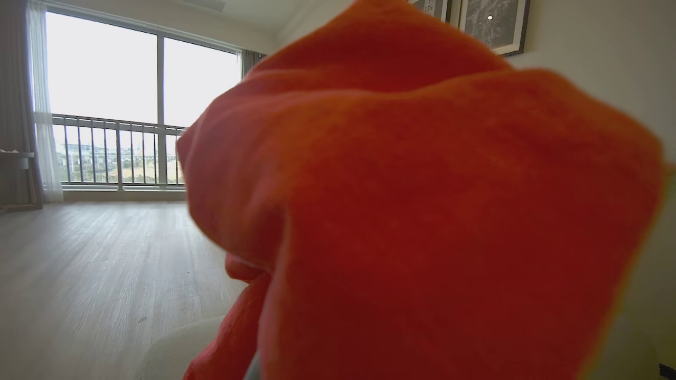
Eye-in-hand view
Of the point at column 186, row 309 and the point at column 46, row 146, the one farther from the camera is the point at column 46, row 146.
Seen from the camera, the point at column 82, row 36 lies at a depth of 2.44 m.
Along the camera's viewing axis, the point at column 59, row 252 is 1.46 m out.
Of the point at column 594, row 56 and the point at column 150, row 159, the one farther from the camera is the point at column 150, row 159.
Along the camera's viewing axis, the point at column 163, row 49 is 2.83 m out.
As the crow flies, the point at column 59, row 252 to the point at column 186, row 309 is 1.08 m.
